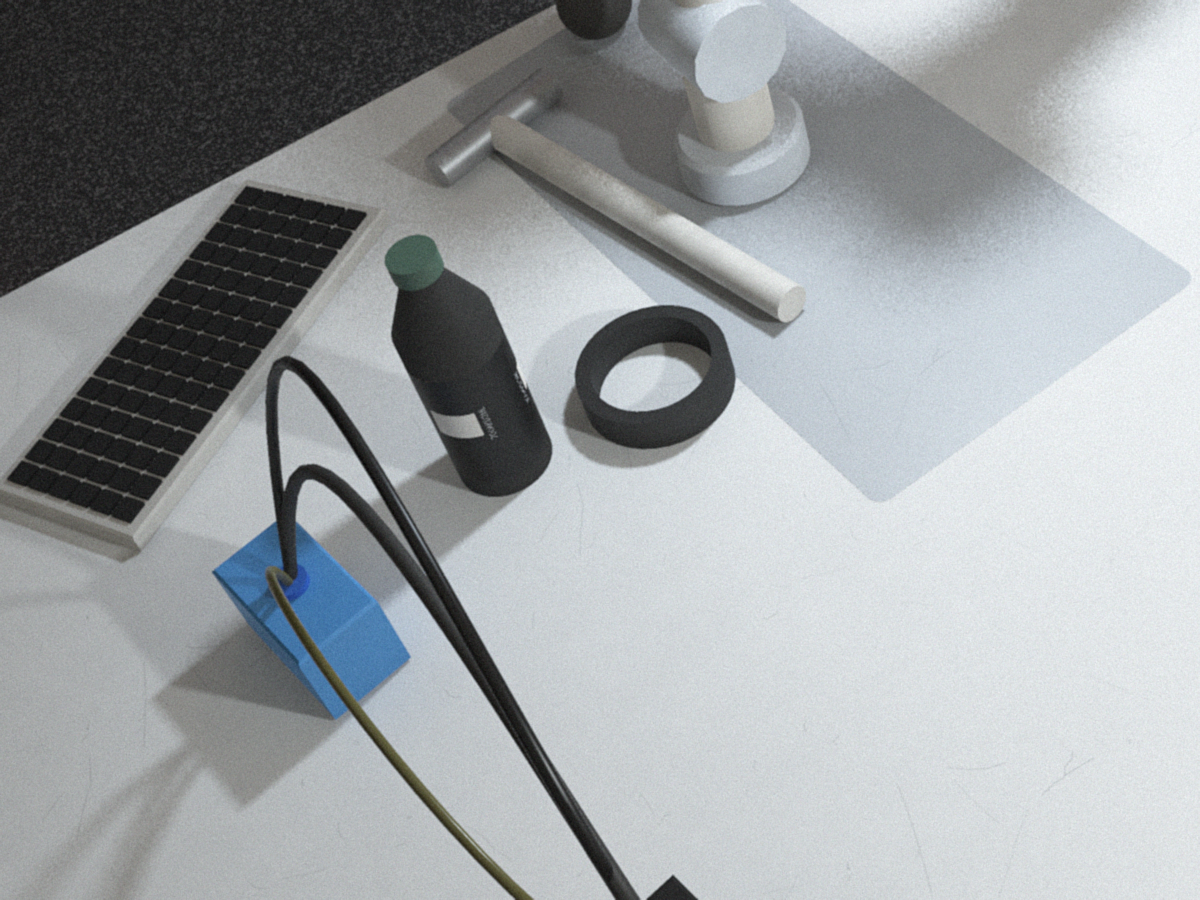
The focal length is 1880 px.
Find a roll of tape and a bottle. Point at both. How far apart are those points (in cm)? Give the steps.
Roll of tape: at (672, 416), depth ≈ 111.1 cm
Bottle: at (465, 372), depth ≈ 105.5 cm
Gap in the image plane ≈ 12.1 cm
Depth gap = 111.1 − 105.5 = 5.6 cm
Distance = √(gap in the image plane² + depth gap²) = √(12.1² + 5.6²) = 13.3 cm
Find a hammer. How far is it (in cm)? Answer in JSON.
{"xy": [606, 194], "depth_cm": 125.0}
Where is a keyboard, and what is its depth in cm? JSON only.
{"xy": [191, 362], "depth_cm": 126.0}
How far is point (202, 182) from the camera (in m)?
2.86
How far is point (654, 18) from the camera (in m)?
1.18
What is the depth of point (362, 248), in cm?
130.4
